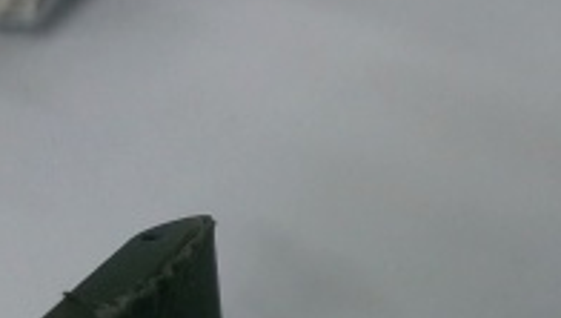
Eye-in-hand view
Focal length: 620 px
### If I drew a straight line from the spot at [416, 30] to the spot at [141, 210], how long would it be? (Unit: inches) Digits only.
3

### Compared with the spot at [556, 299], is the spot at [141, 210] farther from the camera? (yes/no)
yes

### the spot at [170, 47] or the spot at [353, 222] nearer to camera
spot at [353, 222]

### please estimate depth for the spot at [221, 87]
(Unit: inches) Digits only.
6

